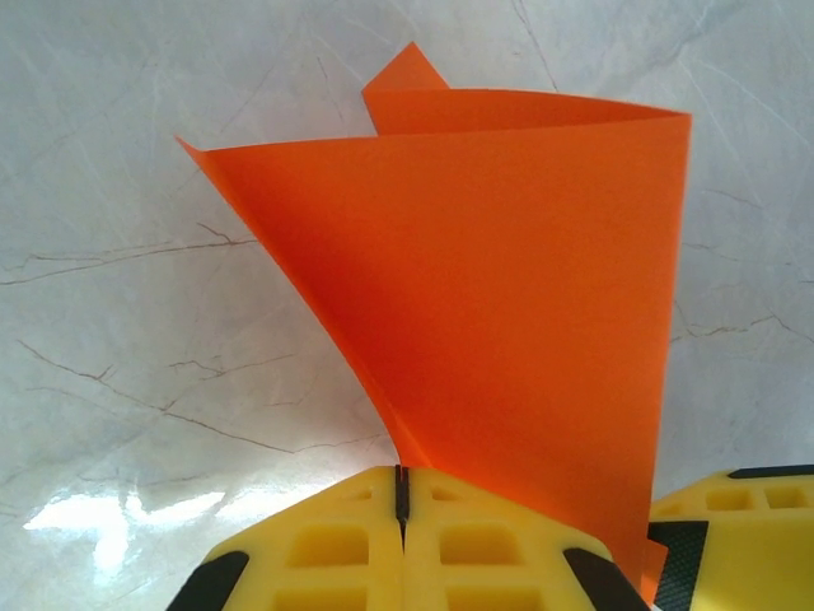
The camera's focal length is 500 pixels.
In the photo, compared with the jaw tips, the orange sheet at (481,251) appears higher.
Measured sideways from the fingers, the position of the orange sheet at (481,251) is 2 cm right.
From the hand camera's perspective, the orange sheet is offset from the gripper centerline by 3 cm up.
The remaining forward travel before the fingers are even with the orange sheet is 4 cm.
